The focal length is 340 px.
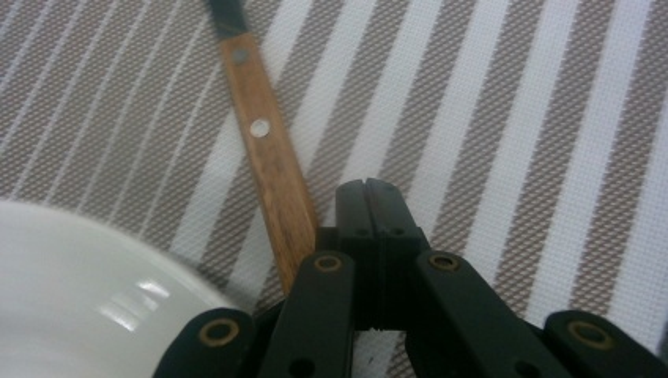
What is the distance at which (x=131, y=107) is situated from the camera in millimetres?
123

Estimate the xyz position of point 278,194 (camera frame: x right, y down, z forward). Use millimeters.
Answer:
(-15, 2, 93)

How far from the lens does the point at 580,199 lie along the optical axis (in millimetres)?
109

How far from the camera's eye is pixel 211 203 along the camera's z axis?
0.12 m

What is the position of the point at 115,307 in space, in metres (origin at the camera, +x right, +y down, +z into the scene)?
(-0.052, 0.028, 0.081)

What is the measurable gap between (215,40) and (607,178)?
0.14 meters

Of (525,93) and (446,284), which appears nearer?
(446,284)

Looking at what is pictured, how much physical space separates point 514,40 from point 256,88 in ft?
0.30

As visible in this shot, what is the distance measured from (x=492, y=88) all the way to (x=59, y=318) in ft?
0.47

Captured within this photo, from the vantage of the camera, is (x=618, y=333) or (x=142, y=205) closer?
(x=618, y=333)

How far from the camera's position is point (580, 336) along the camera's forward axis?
2.13 inches

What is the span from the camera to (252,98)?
0.11m

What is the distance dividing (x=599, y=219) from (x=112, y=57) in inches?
7.03

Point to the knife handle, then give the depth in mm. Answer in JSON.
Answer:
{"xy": [263, 148], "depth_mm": 107}

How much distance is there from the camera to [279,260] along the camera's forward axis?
85mm

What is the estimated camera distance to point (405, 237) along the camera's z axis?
0.07 metres

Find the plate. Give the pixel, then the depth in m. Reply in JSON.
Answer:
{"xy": [71, 266], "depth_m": 0.082}

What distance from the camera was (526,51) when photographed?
118 millimetres

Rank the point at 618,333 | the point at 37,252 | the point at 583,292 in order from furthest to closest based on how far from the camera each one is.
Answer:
the point at 583,292
the point at 37,252
the point at 618,333
